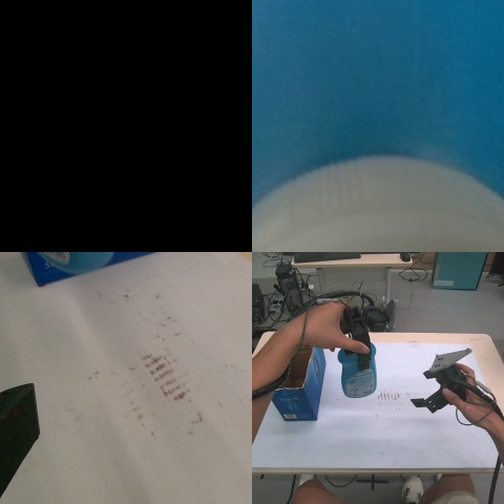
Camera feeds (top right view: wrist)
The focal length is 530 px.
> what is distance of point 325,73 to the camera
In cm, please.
6.6 cm.
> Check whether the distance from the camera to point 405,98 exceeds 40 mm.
Yes.
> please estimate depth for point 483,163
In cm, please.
6.9 cm.
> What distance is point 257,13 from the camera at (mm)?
68 mm.
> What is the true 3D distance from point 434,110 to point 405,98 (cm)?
0.4 cm.
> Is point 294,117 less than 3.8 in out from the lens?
Yes.
